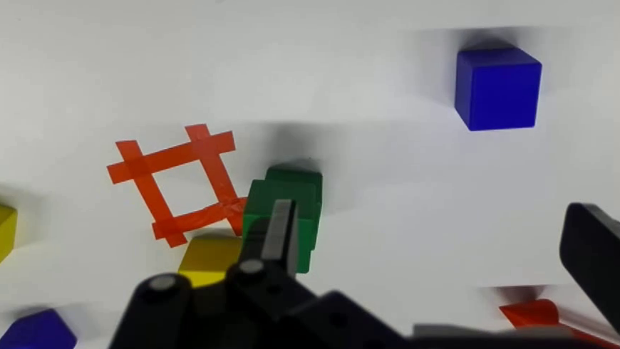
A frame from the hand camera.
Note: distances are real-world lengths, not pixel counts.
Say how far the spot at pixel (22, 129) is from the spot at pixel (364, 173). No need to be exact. 11 inches
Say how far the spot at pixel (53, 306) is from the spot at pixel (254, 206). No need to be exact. 11 inches
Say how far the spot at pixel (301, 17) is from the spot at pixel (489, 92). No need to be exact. 6 inches
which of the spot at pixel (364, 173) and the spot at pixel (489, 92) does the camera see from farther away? the spot at pixel (364, 173)
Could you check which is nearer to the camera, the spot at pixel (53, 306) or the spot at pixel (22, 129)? the spot at pixel (22, 129)
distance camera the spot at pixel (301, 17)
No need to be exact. 15 inches
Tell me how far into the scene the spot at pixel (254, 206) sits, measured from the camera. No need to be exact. 15 inches
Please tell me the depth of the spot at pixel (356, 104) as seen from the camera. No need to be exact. 16 inches
